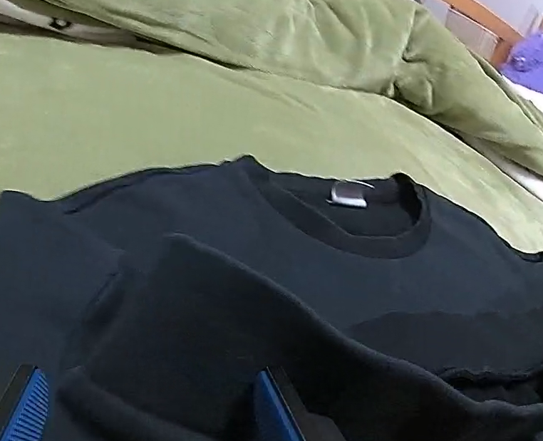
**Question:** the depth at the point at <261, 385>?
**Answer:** around 11cm

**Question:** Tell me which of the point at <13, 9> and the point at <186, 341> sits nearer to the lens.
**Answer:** the point at <186, 341>

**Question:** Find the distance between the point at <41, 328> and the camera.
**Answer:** around 15cm

